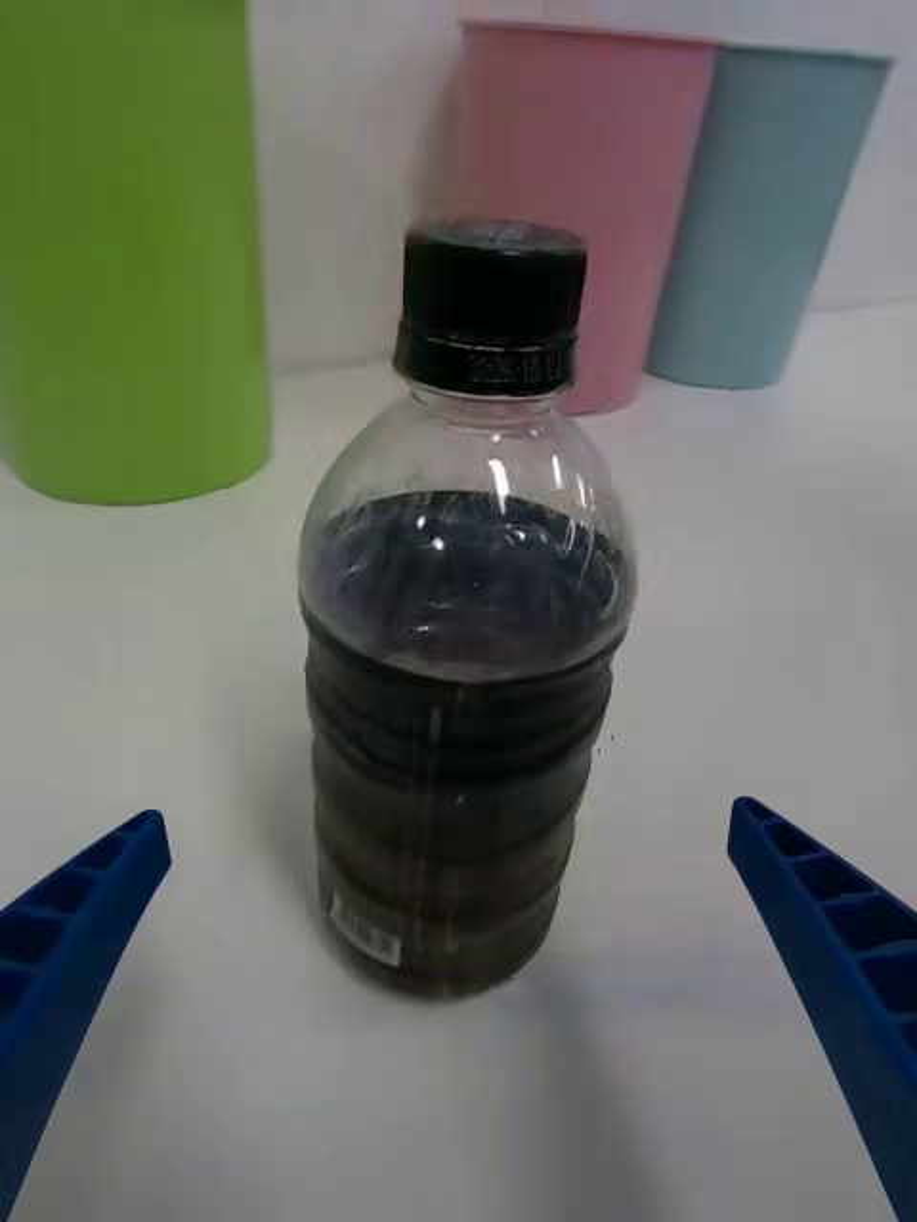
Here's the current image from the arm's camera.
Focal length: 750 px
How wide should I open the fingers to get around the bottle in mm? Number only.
63
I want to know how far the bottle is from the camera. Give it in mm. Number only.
128
